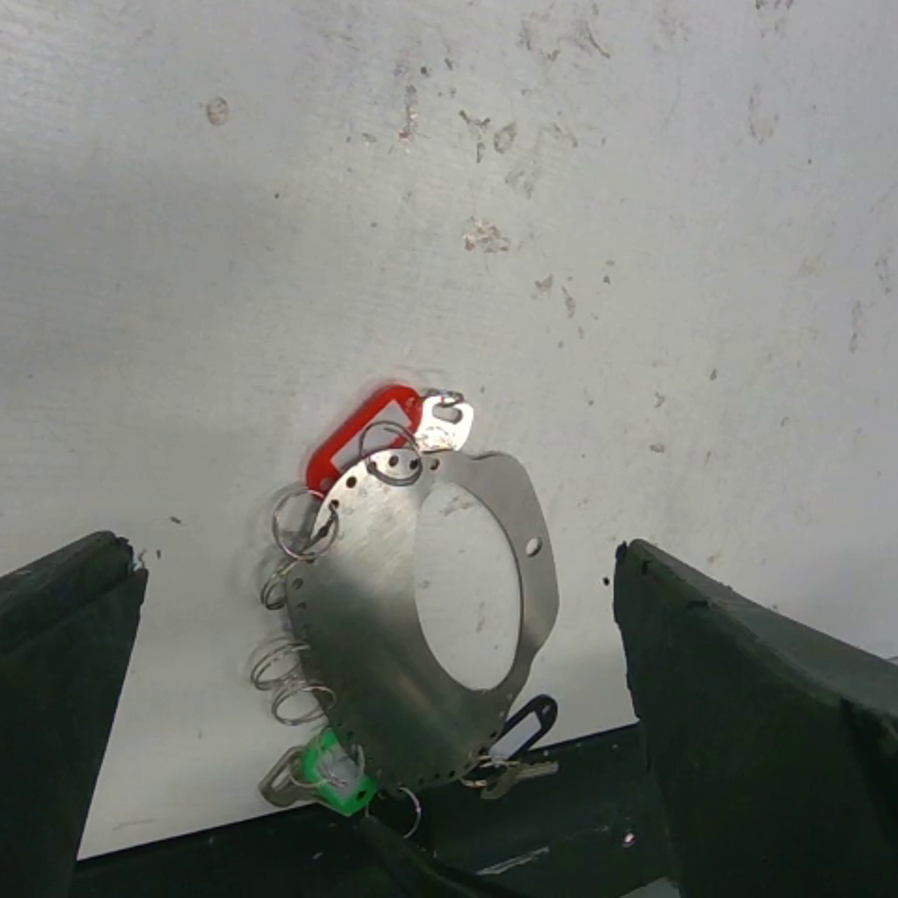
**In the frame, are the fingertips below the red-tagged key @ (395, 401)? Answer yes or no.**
Yes.

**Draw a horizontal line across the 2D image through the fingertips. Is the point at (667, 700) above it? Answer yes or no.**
No.

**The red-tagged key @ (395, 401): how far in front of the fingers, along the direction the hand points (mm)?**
108 millimeters.

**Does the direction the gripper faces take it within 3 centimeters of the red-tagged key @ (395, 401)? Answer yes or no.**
No.

